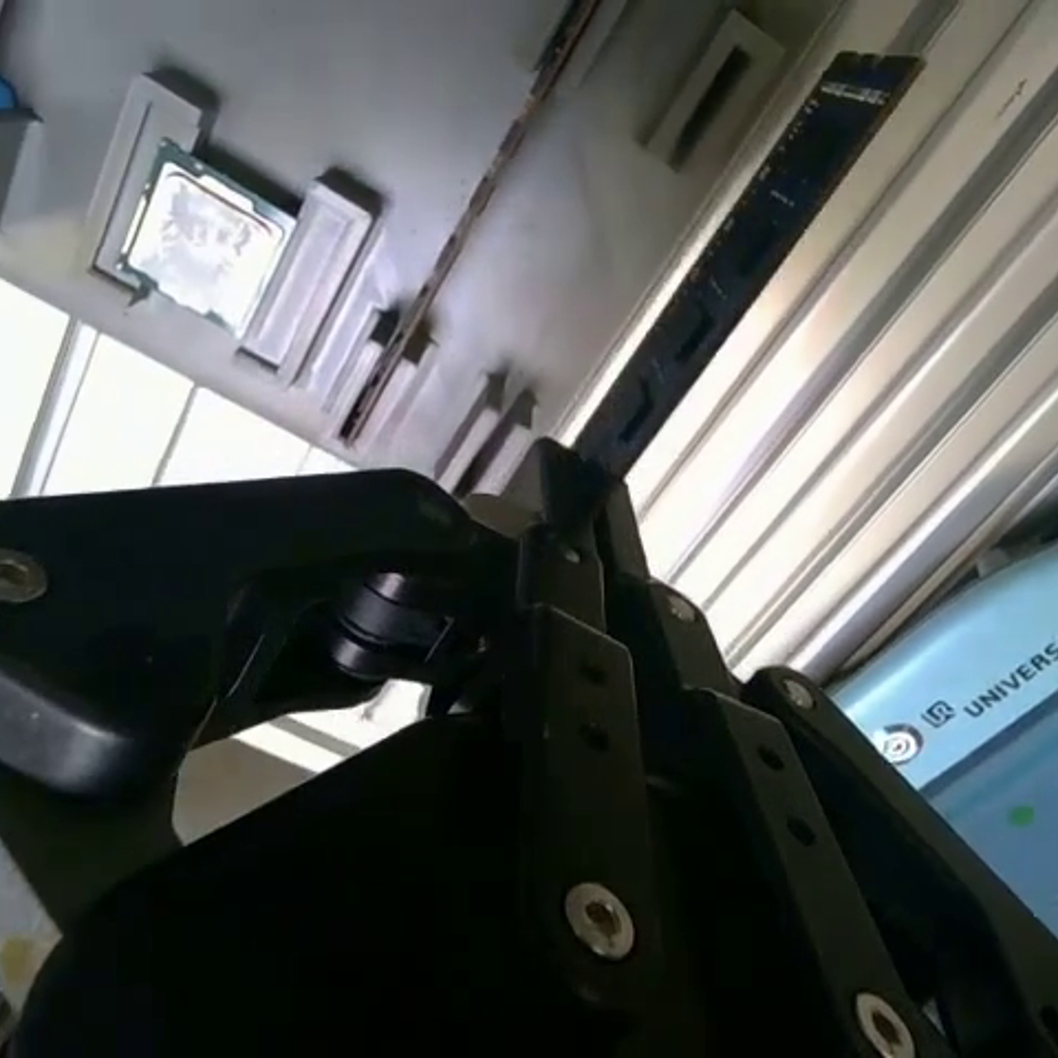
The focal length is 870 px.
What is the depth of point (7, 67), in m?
0.219
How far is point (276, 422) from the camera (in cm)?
26.6
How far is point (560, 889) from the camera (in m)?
0.063
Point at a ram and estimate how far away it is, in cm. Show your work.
Position in the image: (739, 252)
Edge pixels: (603, 463), (882, 56)
Span in pixels = √((882 - 603)² + (463 - 56)²) = 493 px
Real span ≈ 7.2 cm
Depth = focal length × real span / span in pixels = 870 × 7.2 / 493 = 12.7 cm
